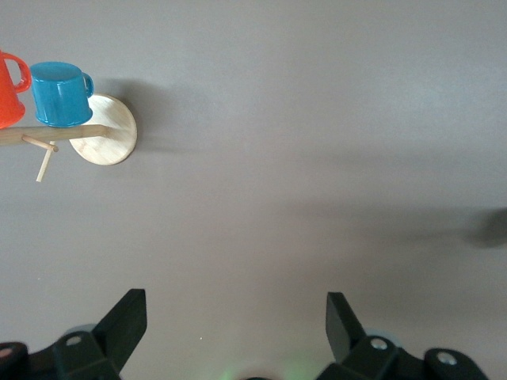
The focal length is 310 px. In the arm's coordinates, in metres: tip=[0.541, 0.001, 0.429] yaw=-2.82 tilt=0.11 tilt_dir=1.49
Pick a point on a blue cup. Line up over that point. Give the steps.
Blue cup: at (62, 89)
Where the gripper would land: (260, 183)
Offset right in the picture ~ -0.264 m
Offset up in the picture ~ 0.160 m
Picture right, in the arm's axes = (cos(yaw), sin(yaw)) = (cos(-2.82), sin(-2.82)) = (-0.949, -0.316)
Picture up, in the arm's axes = (-sin(yaw), cos(yaw)) = (0.316, -0.949)
Move = offset right * picture right + offset up * picture up = -0.264 * (-0.949, -0.316) + 0.160 * (0.316, -0.949) = (0.301, -0.068) m
Target = tip + move = (0.541, 0.001) + (0.301, -0.068) = (0.842, -0.067) m
Length of the move = sqrt(0.301**2 + (-0.068)**2) = 0.309 m
Lined up to begin with (within 0.02 m)? 0.309 >= 0.02, so no
